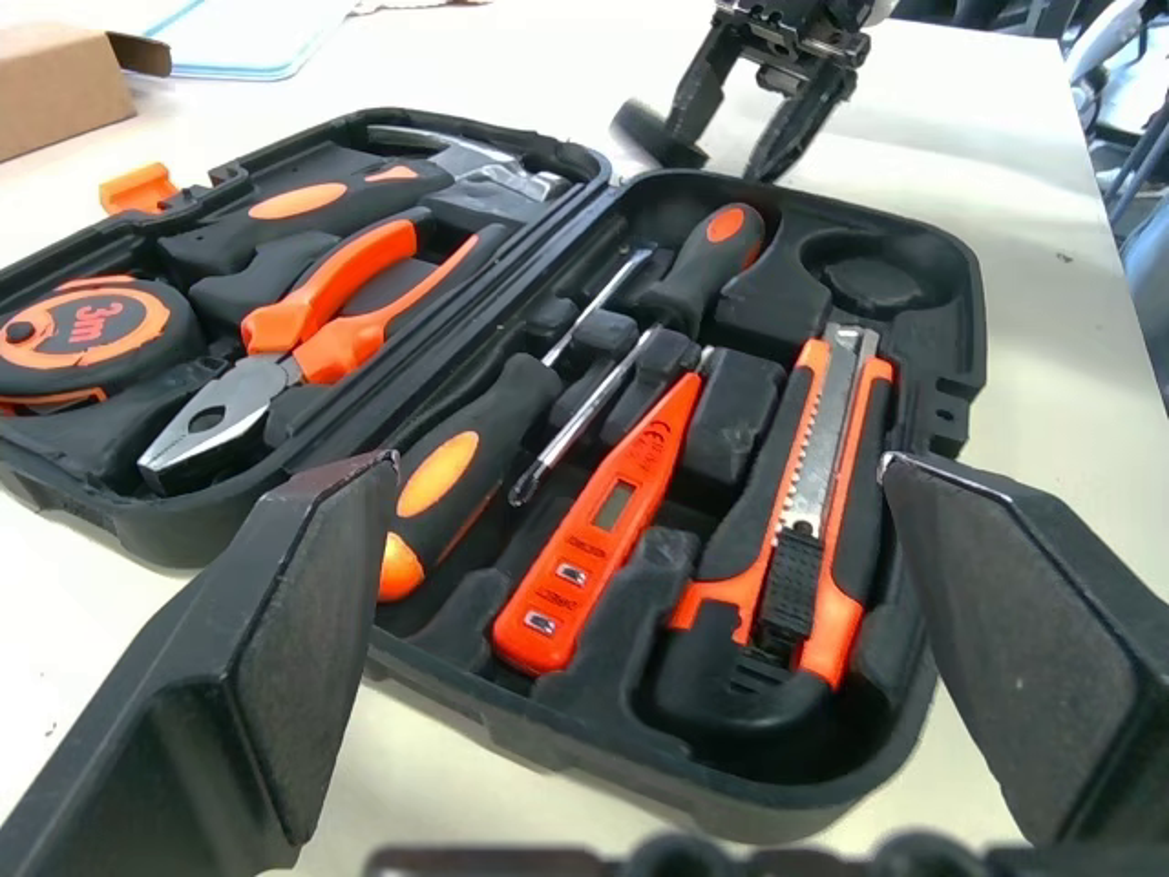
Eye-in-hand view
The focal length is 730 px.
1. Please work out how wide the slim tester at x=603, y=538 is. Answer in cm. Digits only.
2
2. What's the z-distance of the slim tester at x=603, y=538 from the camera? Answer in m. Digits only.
0.17
